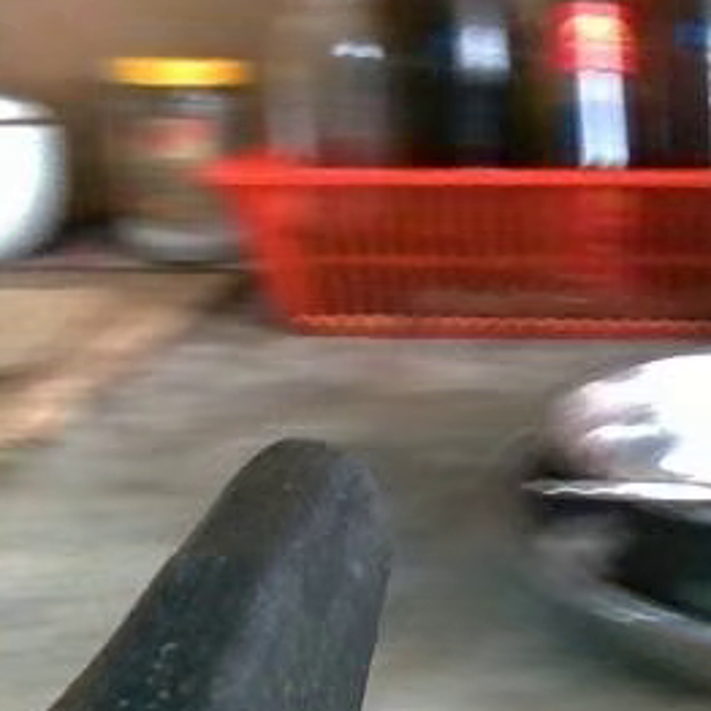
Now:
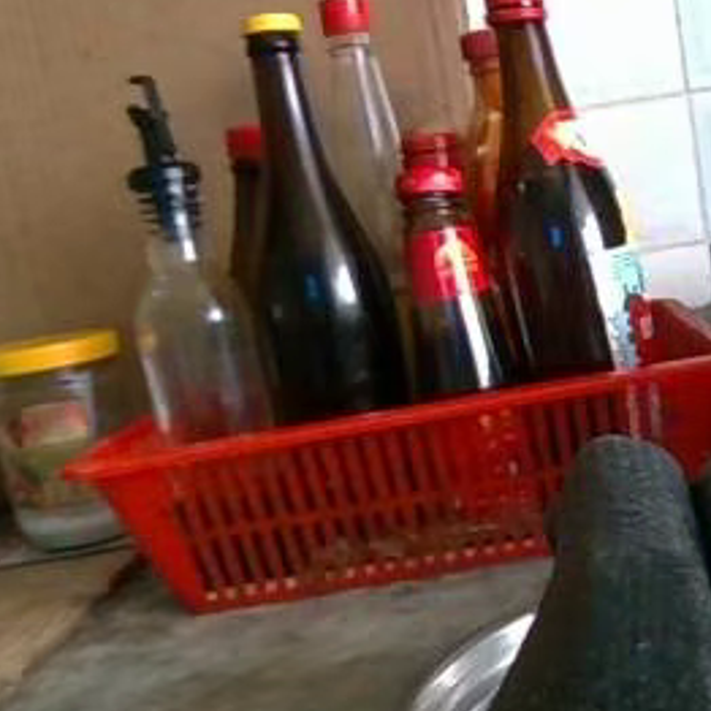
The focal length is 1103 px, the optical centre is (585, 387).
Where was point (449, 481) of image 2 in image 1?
[559, 249]
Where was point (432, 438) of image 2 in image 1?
[553, 204]
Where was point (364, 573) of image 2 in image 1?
[461, 324]
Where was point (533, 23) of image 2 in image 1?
out of view
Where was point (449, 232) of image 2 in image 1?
[606, 7]
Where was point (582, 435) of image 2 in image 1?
[694, 230]
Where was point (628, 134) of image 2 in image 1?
out of view
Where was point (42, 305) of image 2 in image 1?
[176, 24]
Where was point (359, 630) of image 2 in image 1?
[455, 369]
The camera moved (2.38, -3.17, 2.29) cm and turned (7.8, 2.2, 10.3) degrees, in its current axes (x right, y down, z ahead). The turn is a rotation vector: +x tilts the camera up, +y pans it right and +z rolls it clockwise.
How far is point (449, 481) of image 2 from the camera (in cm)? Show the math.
Match in image 1: (559, 249)
Lens distortion: small
With the camera's turn undone = (559, 249) rotated by (-7.8, -2.2, -10.3) degrees = (506, 410)
Parallax in y = 410 - 481 = -71 px
Pixels from centre = 410 - 387 = 23 px
Depth = (focal length × move down - pixels from centre × move ahead) / parallax = (1103 × (-3.17) - 23 × 2.29) / (-71) = (-3496.51 - 52.67) / (-71) = -3549.18 / (-71) = 50.0 cm
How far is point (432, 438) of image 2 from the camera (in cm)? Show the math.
Match in image 1: (553, 204)
Lens distortion: small
With the camera's turn undone = (553, 204) rotated by (-7.8, -2.2, -10.3) degrees = (493, 367)
Parallax in y = 367 - 438 = -71 px
Pixels from centre = 367 - 387 = -20 px
Depth = (focal length × move down - pixels from centre × move ahead) / parallax = (1103 × (-3.17) - (-20) × 2.29) / (-71) = (-3496.51 - (-45.8)) / (-71) = -3450.71 / (-71) = 48.6 cm
